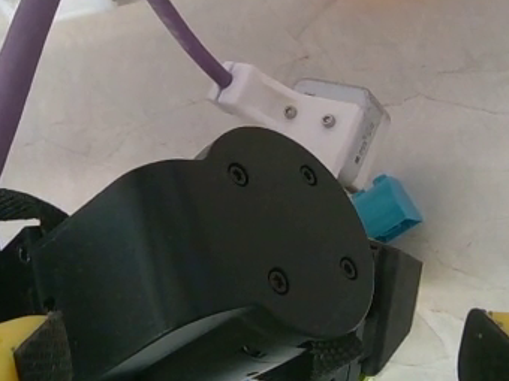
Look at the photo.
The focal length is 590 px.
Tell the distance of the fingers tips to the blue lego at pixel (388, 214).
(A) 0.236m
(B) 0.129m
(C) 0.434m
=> (A) 0.236m
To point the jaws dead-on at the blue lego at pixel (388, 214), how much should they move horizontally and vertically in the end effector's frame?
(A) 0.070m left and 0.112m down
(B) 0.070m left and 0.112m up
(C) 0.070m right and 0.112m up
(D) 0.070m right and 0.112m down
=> (D) 0.070m right and 0.112m down
